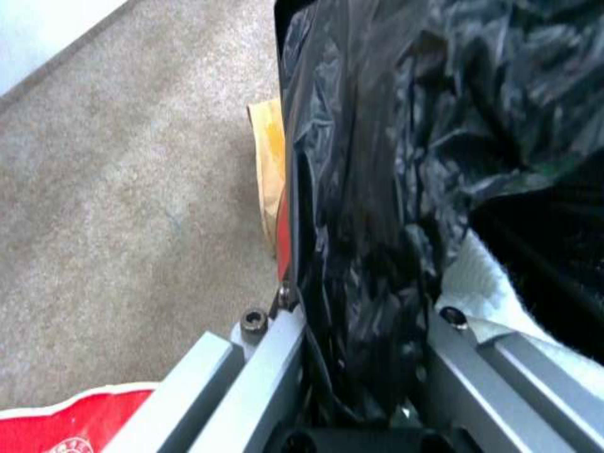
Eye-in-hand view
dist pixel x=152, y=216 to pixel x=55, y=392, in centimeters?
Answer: About 17.0 cm.
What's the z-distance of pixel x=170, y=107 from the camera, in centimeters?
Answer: About 48.4 cm.
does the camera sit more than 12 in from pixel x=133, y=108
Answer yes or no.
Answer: Yes.
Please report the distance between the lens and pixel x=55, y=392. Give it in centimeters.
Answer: About 29.0 cm.
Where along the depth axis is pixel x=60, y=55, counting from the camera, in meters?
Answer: About 0.433 m.
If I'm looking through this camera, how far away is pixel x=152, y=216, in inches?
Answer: About 15.5 in.
